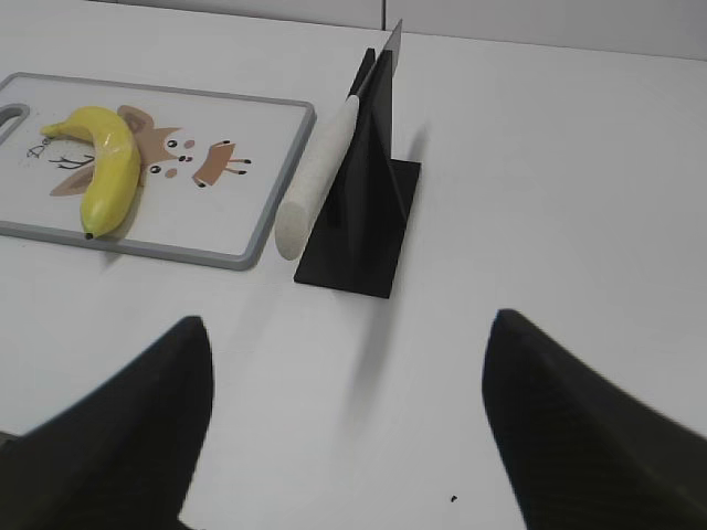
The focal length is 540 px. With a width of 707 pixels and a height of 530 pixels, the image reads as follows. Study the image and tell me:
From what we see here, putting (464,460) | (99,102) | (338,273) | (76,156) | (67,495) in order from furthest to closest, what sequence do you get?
(99,102) → (76,156) → (338,273) → (464,460) → (67,495)

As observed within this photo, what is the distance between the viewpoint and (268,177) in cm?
50.0

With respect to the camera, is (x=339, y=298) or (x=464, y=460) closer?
(x=464, y=460)

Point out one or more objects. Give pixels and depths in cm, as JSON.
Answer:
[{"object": "knife handle", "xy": [315, 177], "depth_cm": 29.5}, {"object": "knife stand", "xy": [370, 210], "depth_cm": 43.3}]

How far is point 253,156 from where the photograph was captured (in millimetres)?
519

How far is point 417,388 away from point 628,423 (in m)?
0.304

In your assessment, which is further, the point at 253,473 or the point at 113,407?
the point at 253,473

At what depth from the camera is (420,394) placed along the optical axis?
368mm

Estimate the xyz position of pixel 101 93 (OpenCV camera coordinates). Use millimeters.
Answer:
(-276, -165, 592)

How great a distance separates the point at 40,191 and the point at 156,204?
0.114m

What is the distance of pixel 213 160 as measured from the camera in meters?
0.516

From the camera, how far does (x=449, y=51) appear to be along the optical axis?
62.9 centimetres

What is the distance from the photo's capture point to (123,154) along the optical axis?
1.588 ft

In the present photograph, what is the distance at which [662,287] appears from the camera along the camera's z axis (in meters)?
0.414

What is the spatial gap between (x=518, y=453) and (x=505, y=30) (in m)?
0.621

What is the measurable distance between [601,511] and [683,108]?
585 mm

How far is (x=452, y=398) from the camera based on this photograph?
0.365m

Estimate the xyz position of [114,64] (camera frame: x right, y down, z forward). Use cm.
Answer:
(-28.0, -20.9, 63.4)
